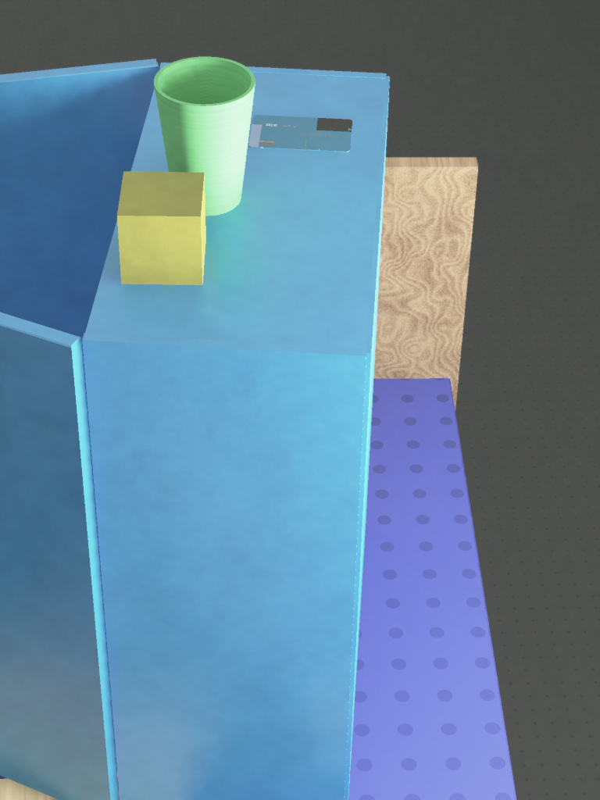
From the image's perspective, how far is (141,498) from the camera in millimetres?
1336

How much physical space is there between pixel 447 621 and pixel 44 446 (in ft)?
2.043

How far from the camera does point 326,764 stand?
152.1 cm

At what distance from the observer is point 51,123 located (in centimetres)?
157.3

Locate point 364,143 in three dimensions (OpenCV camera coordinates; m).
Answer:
(0.055, -0.218, 1.462)

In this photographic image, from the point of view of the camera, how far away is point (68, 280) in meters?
1.685

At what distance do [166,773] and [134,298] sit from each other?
0.489 meters

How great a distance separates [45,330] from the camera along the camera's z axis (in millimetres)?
1250

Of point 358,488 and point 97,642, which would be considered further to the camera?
point 97,642

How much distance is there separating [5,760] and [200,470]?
45.1 cm

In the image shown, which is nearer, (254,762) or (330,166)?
(330,166)

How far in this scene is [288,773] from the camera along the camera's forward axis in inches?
60.34

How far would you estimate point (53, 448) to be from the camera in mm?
1309

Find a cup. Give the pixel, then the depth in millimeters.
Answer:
(207, 126), 1309 millimeters

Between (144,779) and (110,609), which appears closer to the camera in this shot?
(110,609)

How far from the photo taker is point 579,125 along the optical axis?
400.0cm

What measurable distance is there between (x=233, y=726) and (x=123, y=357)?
1.341 feet

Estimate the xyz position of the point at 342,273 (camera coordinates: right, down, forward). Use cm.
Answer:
(3.2, -9.7, 131.2)
